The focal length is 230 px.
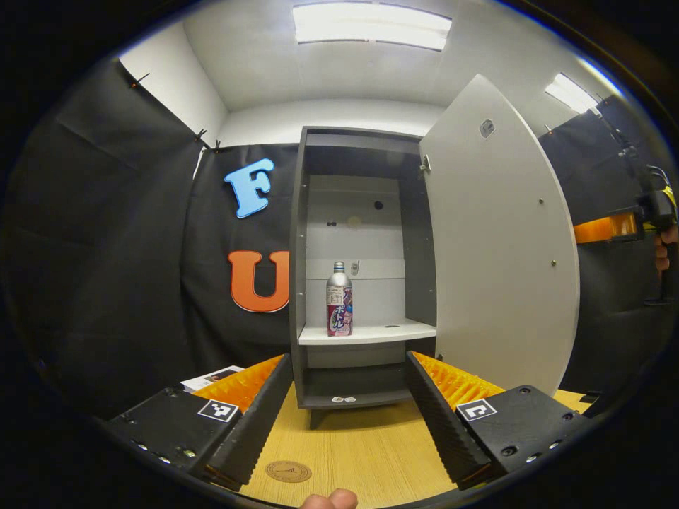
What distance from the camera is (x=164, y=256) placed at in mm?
751

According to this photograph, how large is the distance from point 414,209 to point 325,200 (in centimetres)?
32.2

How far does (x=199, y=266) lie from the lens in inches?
34.02

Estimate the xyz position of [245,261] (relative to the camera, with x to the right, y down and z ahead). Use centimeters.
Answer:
(-40.0, 3.5, 89.8)

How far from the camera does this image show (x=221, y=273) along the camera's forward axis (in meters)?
0.875

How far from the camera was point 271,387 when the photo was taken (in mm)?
104

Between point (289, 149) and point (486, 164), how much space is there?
1.098 meters

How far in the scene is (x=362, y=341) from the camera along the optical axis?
0.447 metres

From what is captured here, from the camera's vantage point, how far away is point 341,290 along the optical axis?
0.506 meters

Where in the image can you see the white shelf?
(384,332)

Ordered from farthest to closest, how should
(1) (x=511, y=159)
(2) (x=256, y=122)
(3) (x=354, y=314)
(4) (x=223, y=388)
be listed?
(2) (x=256, y=122) → (3) (x=354, y=314) → (1) (x=511, y=159) → (4) (x=223, y=388)

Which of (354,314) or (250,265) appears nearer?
(354,314)

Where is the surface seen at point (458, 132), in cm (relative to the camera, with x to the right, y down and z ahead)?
(24.7, -29.7, 36.5)

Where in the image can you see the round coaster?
(288, 471)

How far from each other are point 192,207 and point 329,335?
0.939 m

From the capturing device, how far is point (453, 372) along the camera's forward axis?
0.103 metres

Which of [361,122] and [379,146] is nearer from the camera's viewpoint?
[379,146]

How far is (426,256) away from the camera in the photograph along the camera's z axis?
0.588 metres

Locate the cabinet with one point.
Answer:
[299, 247]

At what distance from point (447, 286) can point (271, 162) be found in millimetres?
1073
